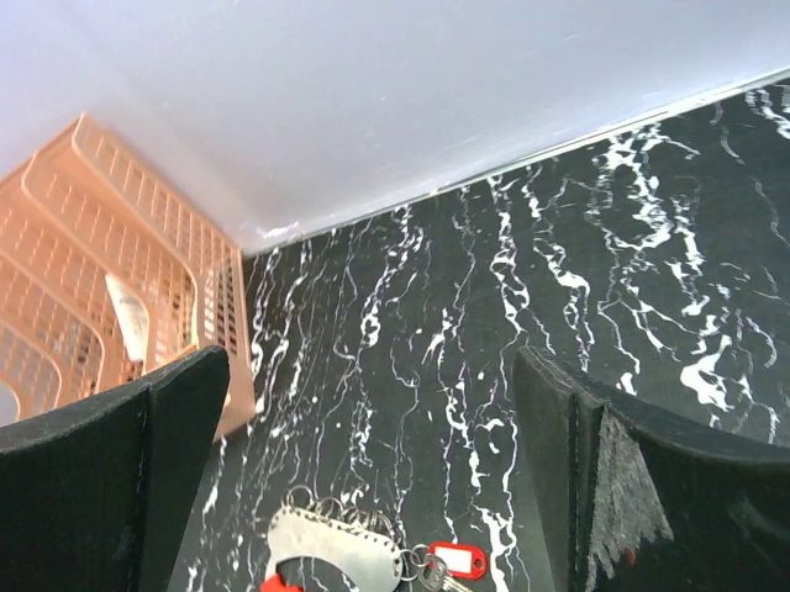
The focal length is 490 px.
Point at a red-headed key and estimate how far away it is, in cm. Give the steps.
Position in the image: (464, 560)
Opposite edges: (440, 558), (486, 565)
Size in pixels = √((486 - 440)² + (565 - 558)²) = 47 px
True size ≈ 3.6 cm
Distance from the camera = focal length × true size / size in pixels = 490 × 3.6 / 47 = 37.5 cm
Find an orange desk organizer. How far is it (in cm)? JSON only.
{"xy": [89, 215], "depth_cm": 62.0}
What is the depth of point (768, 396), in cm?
32.6
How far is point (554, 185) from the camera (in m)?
0.521
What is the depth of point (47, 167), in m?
0.596
